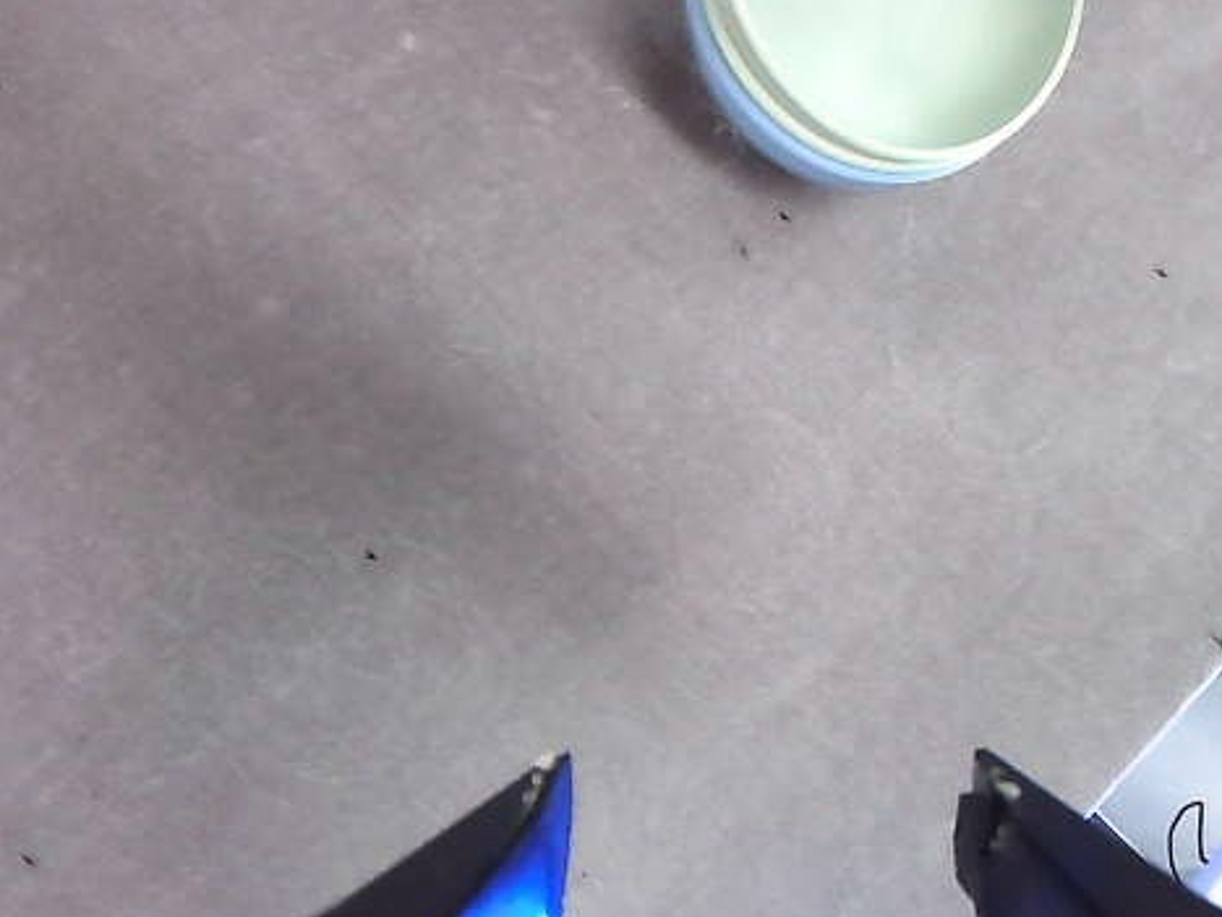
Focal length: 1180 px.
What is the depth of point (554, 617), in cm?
44.0
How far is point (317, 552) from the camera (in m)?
0.43
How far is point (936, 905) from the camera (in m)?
0.43
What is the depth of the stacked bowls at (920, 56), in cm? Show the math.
Real size ≈ 13.4 cm
Edge pixels: (695, 56), (1071, 56)
Size in the image = 1071 − 695 = 376 px
Distance = focal length × real size ÷ size in the image = 1180 × 13.4 ÷ 376 = 42.1 cm
